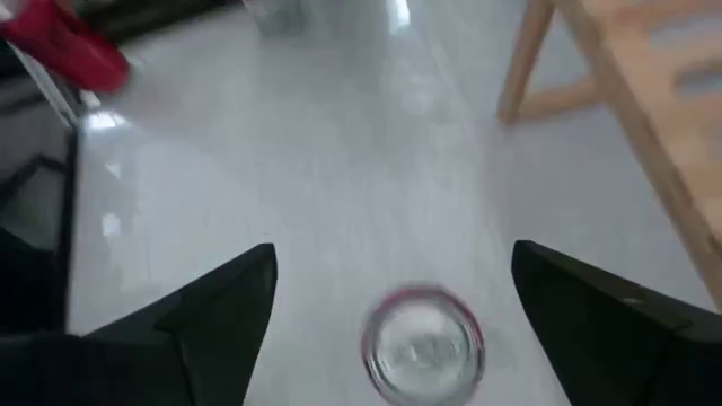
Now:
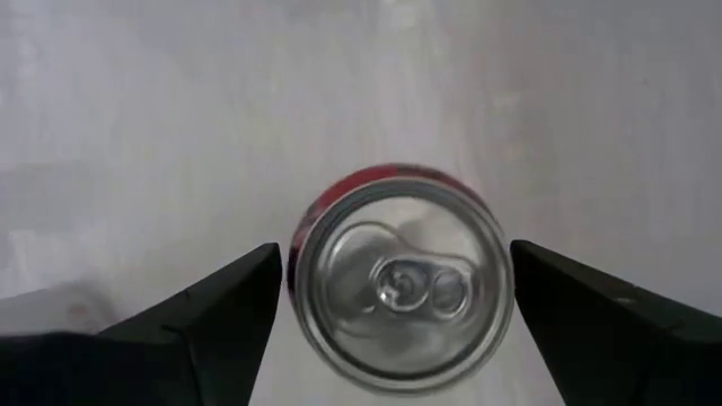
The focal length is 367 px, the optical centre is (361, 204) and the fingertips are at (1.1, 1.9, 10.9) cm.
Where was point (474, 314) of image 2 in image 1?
[461, 358]
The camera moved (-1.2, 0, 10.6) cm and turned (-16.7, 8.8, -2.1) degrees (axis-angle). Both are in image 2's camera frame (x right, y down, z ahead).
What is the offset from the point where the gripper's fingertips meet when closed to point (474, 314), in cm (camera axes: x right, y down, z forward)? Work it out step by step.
In image 1: (461, 358)
Lens distortion: small
With the camera's turn undone = (461, 358) rotated by (16.7, -8.8, 2.1) degrees = (394, 243)
Disparity in x = 394 - 474 = -80 px
Pixels from centre = 394 - 361 = 33 px
Depth = (focal length * move right - pixels from centre * move ahead) / disparity = (367 * (-1.2) - 33 * 10.6) / (-80) = (-440.4 - 349.8) / (-80) = -790.2 / (-80) = 9.9 cm
Right of the camera = (x - centre x) * depth / focal length = (474 - 361) * 9.9 / 367 = 3.0 cm
Down from the camera = (y - centre y) * depth / focal length = (314 - 204) * 9.9 / 367 = 3.0 cm
Offset = (right, down, depth) - fingertips = (3.0, 3.0, 9.9) - (1.1, 1.9, 10.9) = (1.9, 1.1, -1.0) cm
Would the fingertips close on that exact spot? maybe
